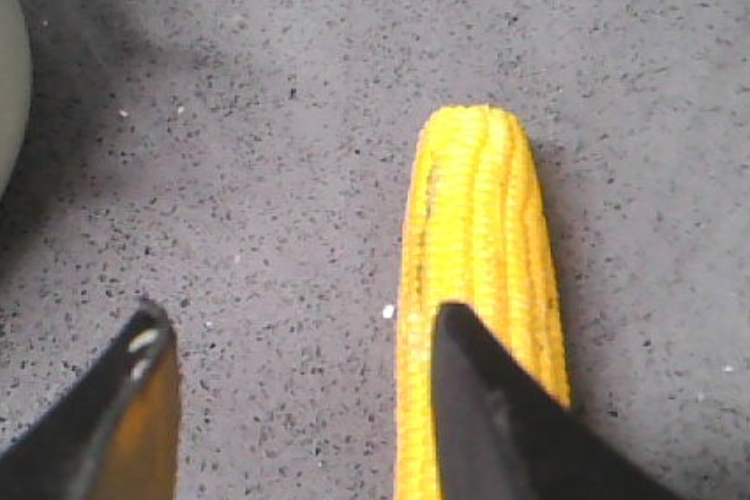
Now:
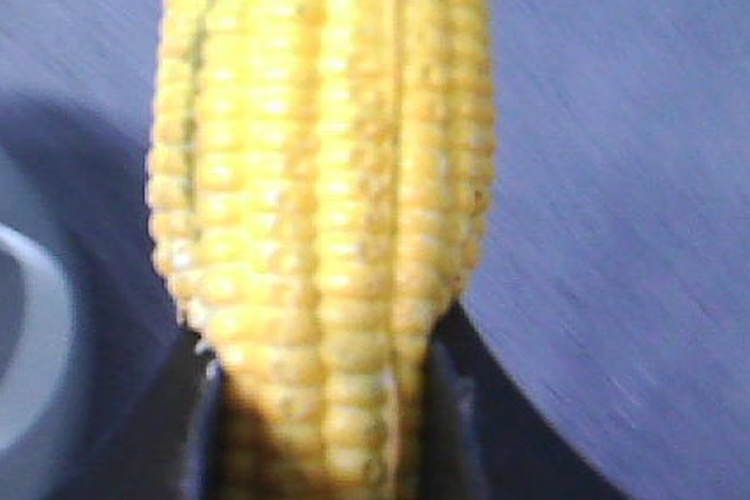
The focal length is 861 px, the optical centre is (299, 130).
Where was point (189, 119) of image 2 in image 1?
moved
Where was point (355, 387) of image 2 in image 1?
moved
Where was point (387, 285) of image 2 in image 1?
moved
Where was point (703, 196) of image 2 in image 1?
out of view
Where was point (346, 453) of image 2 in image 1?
moved
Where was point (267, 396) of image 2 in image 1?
moved
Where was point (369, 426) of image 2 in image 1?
moved
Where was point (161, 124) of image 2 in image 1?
moved
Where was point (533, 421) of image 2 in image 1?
on the gripper
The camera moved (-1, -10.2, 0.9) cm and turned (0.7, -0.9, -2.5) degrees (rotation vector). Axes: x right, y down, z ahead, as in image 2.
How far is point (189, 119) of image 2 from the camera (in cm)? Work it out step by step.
In image 1: it moved, so can't triangulate
Depth ~ 9.7 cm
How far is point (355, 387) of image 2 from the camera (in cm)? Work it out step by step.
In image 1: it moved, so can't triangulate
Depth ~ 8.8 cm
